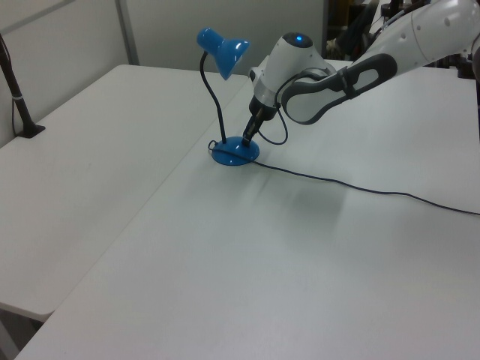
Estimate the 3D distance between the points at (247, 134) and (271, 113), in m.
0.084
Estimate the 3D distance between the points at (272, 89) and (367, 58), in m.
0.257
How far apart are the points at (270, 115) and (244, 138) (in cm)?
13.8
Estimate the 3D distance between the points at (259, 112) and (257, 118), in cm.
2.3
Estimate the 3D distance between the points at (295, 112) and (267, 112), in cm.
16.6
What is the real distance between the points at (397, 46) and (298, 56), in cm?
22.2
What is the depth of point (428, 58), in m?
0.907
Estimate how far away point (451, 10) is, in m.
0.849
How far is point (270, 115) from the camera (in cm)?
118.6
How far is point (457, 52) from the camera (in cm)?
90.4
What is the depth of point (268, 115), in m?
1.182
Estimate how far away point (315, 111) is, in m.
1.005
